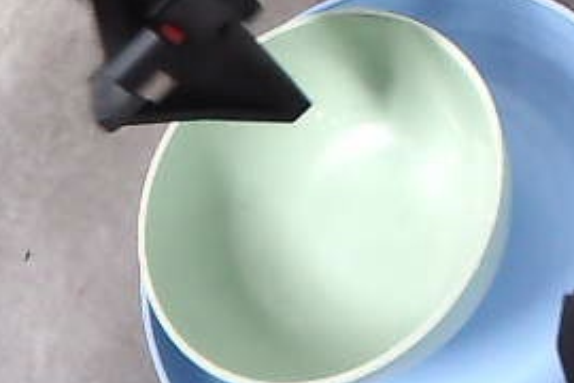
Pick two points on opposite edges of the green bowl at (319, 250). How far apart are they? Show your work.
True size ≈ 13.0 cm
Opposite edges: (186, 351), (476, 73)
Size in the image = √((476 - 186)² + (351 - 73)²) = 402 px
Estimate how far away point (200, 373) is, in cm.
35.7
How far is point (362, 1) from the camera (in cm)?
38.7
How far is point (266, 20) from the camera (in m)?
0.447
